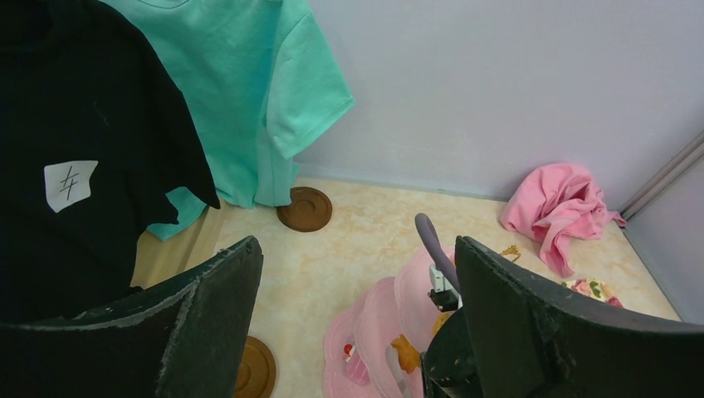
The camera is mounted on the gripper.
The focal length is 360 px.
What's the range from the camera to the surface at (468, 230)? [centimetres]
75.7 centimetres or so.
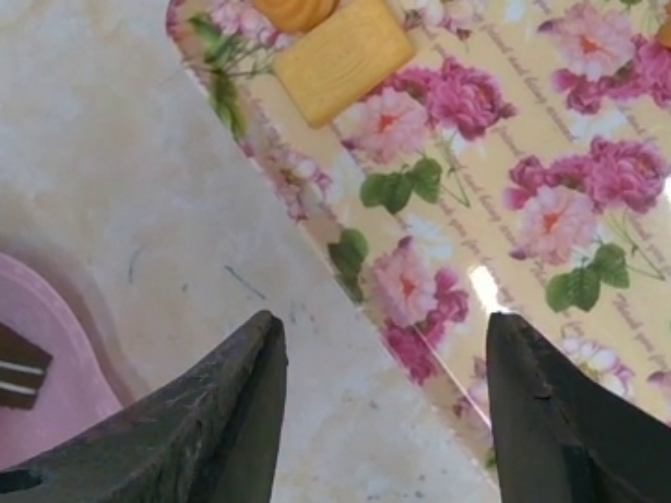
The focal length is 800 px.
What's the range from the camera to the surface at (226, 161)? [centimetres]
36.5 centimetres or so.
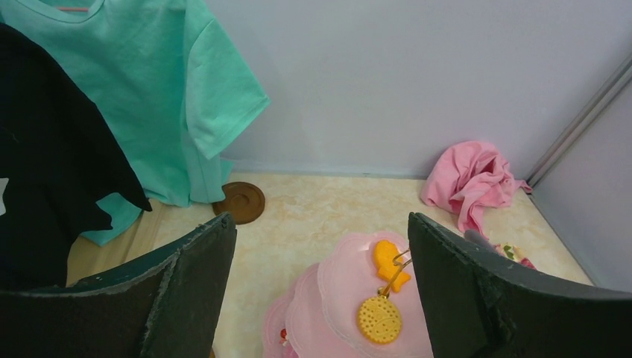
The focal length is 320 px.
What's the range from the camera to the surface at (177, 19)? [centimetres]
37.1 centimetres or so.
